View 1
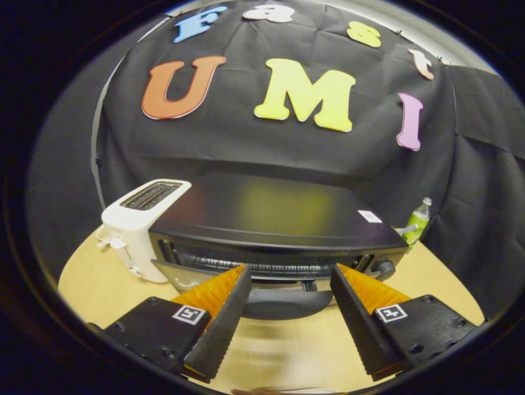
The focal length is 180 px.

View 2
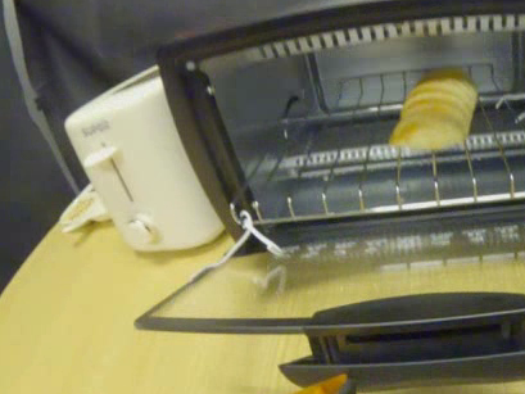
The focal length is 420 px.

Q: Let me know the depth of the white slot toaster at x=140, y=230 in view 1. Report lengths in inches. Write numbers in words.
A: Eight inches
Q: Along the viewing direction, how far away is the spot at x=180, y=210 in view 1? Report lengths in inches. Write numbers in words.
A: Eight inches
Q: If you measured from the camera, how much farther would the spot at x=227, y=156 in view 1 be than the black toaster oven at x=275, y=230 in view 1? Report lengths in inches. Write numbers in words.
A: Fourteen inches
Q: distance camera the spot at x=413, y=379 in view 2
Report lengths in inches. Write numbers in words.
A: Five inches
